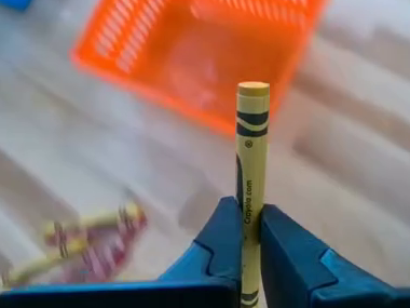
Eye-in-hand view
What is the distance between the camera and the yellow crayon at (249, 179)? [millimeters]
It's about 94 mm away.
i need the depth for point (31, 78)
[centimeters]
It's about 33.7 cm away.
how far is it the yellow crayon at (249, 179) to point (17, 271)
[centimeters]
It comes to 29.0 cm.
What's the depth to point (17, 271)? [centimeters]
It's roughly 30.8 cm from the lens.
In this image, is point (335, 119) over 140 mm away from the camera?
yes
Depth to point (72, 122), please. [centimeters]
Point (72, 122) sits about 31.6 cm away.
